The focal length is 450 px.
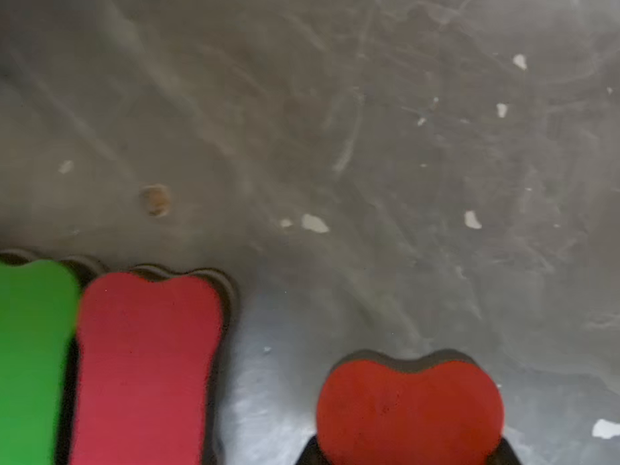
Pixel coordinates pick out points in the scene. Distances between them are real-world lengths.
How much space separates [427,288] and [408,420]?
75 millimetres

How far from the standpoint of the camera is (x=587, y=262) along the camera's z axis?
0.483 feet

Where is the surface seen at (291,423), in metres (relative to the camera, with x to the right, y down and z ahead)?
(-0.004, 0.060, 0.158)

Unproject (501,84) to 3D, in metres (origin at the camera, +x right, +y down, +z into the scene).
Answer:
(0.069, -0.050, 0.148)

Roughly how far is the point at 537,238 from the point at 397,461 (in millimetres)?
101

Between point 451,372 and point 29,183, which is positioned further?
point 29,183

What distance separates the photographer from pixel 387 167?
15.3 cm

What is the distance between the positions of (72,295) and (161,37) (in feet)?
0.26

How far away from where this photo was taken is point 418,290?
15.3 cm

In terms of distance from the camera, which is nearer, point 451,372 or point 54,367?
point 451,372

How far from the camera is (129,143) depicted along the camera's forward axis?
161 millimetres

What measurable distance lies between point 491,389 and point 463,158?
88 millimetres

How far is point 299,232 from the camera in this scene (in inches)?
6.15

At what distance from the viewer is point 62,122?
0.16 meters

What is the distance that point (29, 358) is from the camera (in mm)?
147

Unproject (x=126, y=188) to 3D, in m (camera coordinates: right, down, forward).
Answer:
(-0.057, -0.014, 0.161)

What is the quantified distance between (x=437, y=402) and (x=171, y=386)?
0.282 ft

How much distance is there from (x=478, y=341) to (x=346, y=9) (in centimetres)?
11.8

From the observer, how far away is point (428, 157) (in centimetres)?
15.1

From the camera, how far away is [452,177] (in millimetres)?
151
